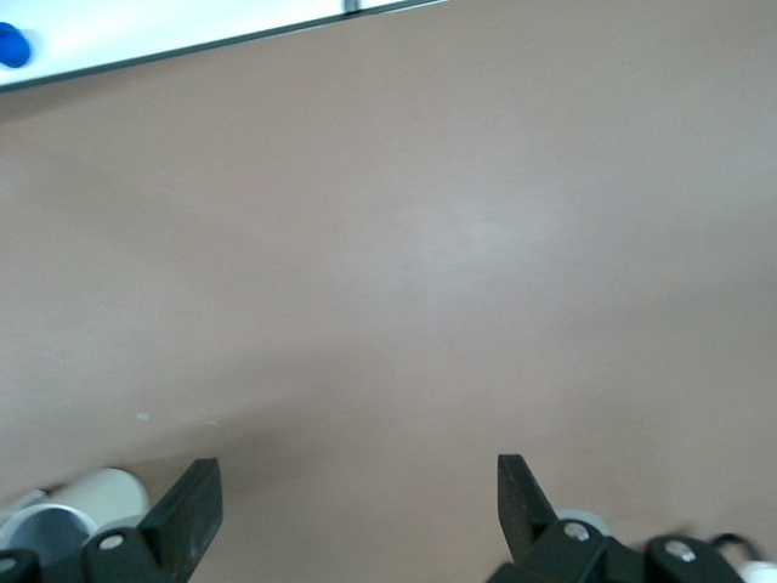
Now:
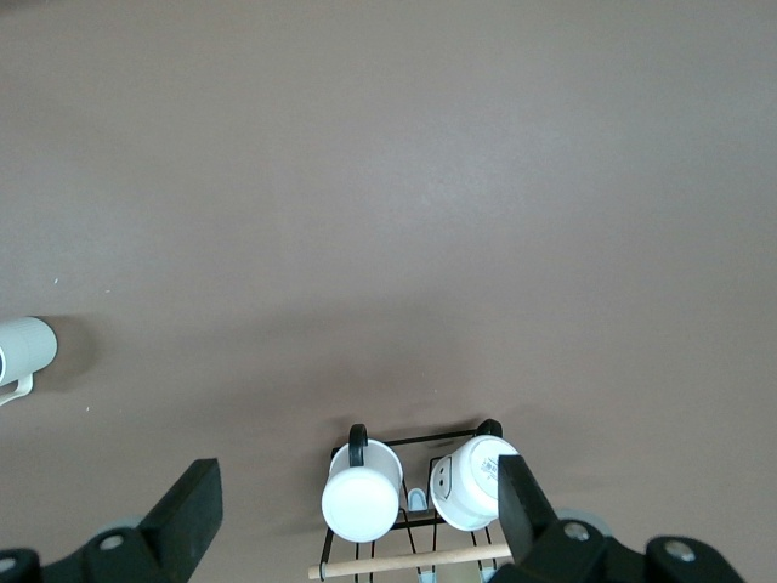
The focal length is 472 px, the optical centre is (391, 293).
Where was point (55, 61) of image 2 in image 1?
[141, 145]
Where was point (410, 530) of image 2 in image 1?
out of view
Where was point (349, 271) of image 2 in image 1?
[514, 363]
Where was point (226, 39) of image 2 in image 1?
[349, 104]
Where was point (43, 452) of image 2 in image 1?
out of view
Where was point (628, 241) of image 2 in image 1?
out of view
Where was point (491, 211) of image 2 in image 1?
[670, 274]
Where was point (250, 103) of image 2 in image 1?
[382, 175]
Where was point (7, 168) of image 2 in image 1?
[80, 278]
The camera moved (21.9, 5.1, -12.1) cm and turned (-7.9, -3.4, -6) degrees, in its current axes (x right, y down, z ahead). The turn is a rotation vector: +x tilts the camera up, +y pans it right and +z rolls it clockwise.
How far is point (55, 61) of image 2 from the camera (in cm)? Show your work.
In image 1: (141, 145)
Lens distortion: small
With the camera's turn undone = (141, 145) rotated by (7.9, 3.4, 6) degrees = (183, 50)
Shift in x = 183 - 55 = 128 px
Pixels from centre = 183 - 391 = -208 px
Depth = (focal length × move right - pixels from centre × move ahead) / shift = (472 × 21.9 - (-208) × (-12.1)) / 128 = (10336.8 - 2516.8) / 128 = 7820 / 128 = 61.1 cm
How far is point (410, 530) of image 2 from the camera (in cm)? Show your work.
In image 1: out of view, so can't triangulate
Estimated depth ≈ 69.1 cm
